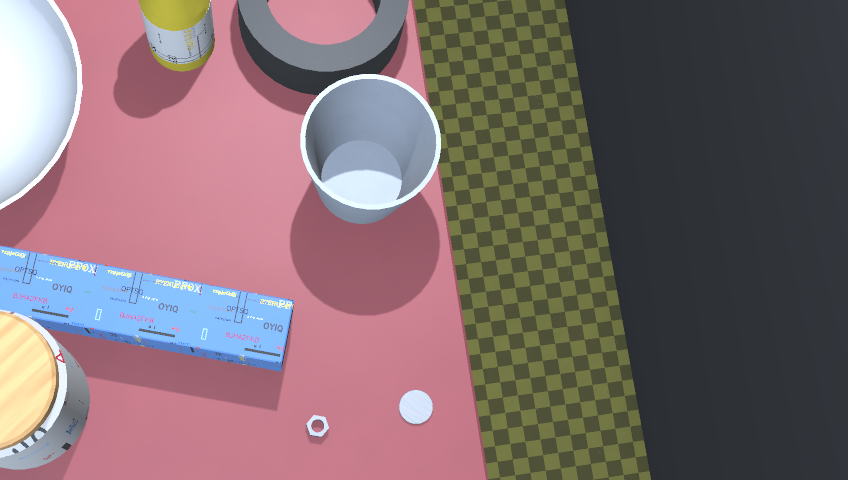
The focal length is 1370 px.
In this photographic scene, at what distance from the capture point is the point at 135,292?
84.5 centimetres

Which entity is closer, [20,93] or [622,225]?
[20,93]

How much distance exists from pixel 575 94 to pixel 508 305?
0.286 metres

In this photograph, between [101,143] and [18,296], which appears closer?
[18,296]

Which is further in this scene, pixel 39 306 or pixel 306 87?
pixel 306 87

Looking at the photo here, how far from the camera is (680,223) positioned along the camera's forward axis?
1.407m

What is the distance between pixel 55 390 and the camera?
74.7cm

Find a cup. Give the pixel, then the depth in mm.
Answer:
[369, 146], 920 mm

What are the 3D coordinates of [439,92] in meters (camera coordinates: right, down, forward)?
(0.019, -0.184, 1.705)

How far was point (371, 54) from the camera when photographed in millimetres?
888

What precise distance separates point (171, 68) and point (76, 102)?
8.5 cm

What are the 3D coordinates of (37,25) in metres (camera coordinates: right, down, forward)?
(-0.251, -0.139, 0.888)

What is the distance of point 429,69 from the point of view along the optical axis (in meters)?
1.710

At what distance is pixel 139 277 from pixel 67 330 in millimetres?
62

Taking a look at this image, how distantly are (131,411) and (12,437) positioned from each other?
13.8 centimetres

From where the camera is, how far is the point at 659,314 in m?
1.516

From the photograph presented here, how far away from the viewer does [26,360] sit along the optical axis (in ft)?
2.443

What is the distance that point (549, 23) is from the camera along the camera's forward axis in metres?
1.742
